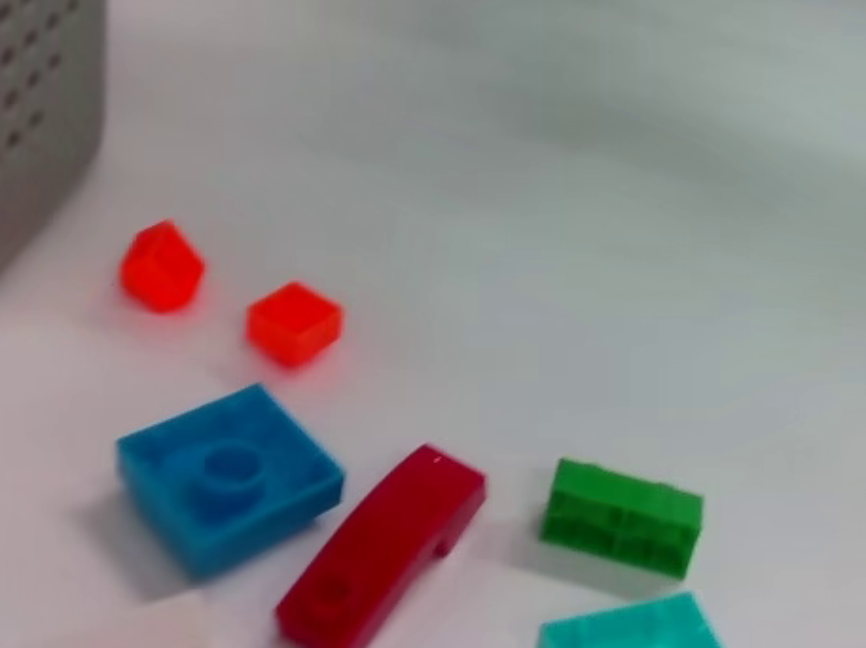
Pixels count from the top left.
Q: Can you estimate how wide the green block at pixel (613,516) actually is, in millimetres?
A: 17 millimetres.
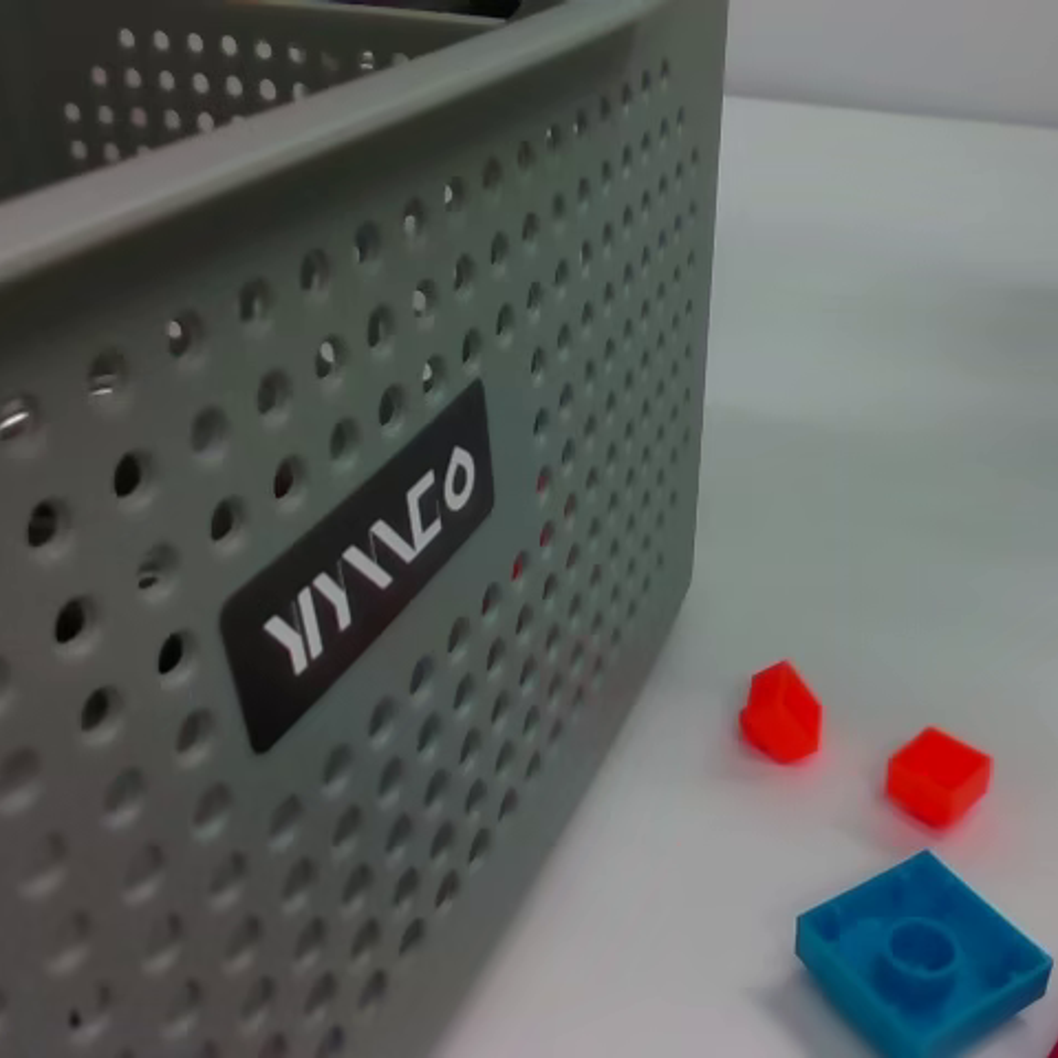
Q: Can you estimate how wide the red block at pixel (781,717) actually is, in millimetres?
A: 17 millimetres.
